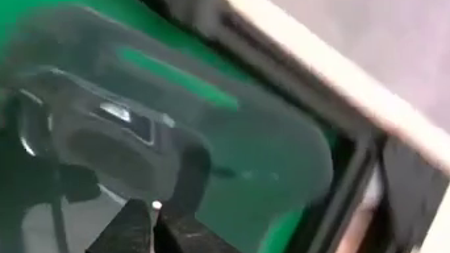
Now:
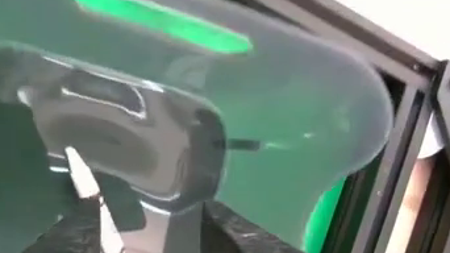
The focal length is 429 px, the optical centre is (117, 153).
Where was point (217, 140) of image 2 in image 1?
[204, 167]
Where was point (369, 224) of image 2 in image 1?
[317, 249]
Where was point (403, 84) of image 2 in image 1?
[354, 144]
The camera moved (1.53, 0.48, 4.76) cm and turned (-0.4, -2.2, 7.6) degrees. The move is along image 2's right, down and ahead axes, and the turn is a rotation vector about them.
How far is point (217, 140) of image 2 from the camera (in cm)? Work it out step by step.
Match in image 1: (204, 167)
Lens distortion: small
With the camera's turn undone = (204, 167) rotated by (0.4, 2.2, -7.6) degrees = (222, 151)
Parallax in y = 151 - 140 = 11 px
Pixels from centre = 151 - 153 = -2 px
Depth = (focal length · move down - pixels from centre · move ahead) / parallax = (429 · 0.48 - (-2) · 4.76) / 11 = (205.92 - (-9.52)) / 11 = 215.44 / 11 = 19.6 cm
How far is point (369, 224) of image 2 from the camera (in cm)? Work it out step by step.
Match in image 1: (317, 249)
Lens distortion: small
With the camera's turn undone = (317, 249) rotated by (0.4, 2.2, -7.6) degrees = (348, 219)
Parallax in x = 348 - 369 = -21 px
Pixels from centre = 348 - 117 = 231 px
Depth = (focal length · move right - pixels from centre · move ahead) / parallax = (429 · 1.53 - 231 · 4.76) / (-21) = (656.37 - 1099.56) / (-21) = -443.19 / (-21) = 21.1 cm
